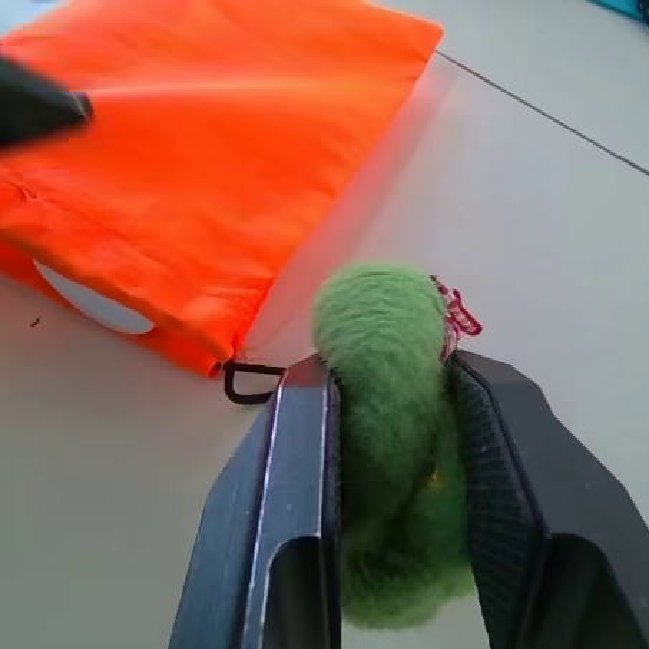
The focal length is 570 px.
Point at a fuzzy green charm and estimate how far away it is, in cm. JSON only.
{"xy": [387, 431], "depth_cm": 7.8}
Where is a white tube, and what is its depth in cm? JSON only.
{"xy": [93, 304], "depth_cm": 16.2}
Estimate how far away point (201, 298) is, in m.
0.15
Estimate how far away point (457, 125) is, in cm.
25.1
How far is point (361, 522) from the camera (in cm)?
7.8
